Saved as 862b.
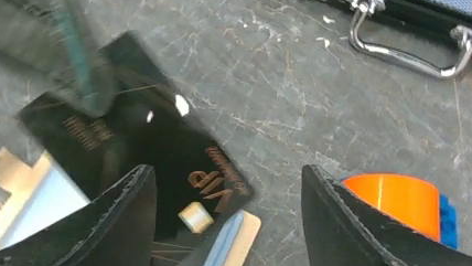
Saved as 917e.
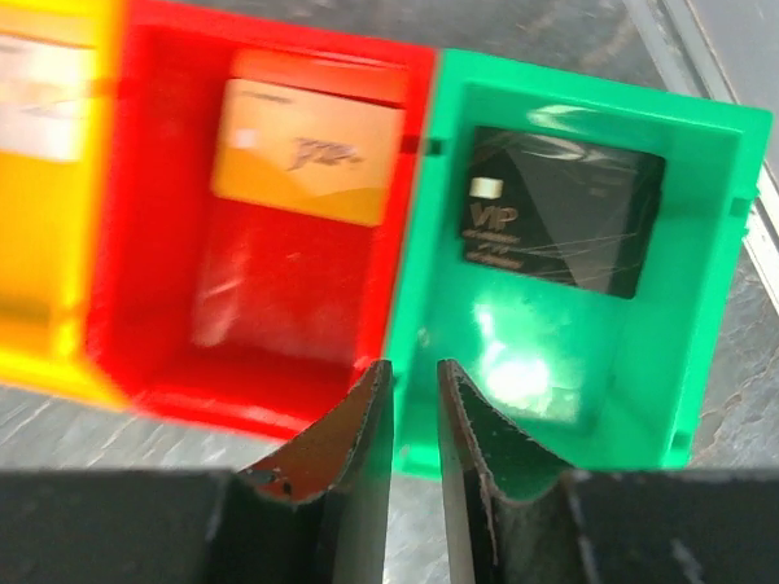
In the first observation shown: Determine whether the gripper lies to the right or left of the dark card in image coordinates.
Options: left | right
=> right
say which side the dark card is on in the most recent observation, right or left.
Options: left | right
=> right
